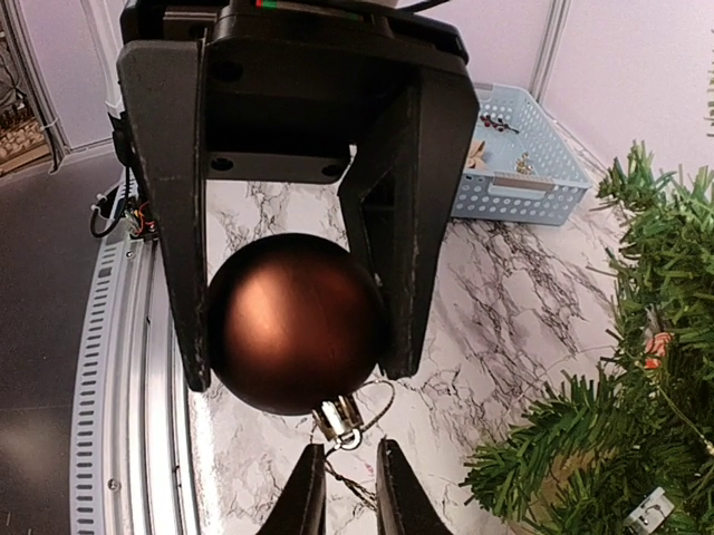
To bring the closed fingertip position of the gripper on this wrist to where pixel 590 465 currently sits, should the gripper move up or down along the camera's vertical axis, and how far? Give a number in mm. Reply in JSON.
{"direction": "down", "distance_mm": 33}

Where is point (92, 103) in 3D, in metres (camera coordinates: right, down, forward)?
(-0.469, -0.297, 0.555)

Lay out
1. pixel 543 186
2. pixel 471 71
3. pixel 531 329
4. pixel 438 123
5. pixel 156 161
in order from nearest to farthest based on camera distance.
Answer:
pixel 156 161, pixel 438 123, pixel 531 329, pixel 543 186, pixel 471 71

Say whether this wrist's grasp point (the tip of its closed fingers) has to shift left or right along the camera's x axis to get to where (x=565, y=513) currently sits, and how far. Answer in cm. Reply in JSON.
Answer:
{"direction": "right", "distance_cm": 7.7}

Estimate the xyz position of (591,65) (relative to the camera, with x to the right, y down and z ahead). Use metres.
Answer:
(0.487, -0.399, 0.588)

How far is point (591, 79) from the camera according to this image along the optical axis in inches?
23.61

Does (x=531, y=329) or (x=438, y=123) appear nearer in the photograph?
(x=438, y=123)

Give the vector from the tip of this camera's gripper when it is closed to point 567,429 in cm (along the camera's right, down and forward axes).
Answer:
(8.7, 1.4, 3.4)

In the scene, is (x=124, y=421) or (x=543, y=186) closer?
(x=124, y=421)

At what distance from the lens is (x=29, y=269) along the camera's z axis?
409 millimetres

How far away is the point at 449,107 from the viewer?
89mm

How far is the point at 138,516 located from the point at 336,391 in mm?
296

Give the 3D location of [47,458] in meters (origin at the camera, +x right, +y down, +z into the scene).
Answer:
(-0.290, 0.187, 0.259)

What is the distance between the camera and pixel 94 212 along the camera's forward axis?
0.474 metres

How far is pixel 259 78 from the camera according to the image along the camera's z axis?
0.286 ft

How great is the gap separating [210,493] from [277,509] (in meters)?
0.262

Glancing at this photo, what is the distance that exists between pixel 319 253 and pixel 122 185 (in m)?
0.573

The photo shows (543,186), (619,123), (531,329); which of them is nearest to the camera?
(531,329)

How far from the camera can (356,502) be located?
0.264m

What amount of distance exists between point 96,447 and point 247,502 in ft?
0.507

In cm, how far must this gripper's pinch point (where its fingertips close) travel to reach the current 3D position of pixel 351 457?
22.2

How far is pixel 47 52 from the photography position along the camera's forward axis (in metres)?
0.453

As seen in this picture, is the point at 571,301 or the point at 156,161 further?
the point at 571,301

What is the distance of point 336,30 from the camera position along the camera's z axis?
8.3cm

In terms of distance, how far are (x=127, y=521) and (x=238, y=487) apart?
4.23 inches

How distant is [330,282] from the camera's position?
0.279ft

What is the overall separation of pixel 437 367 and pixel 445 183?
0.939 feet
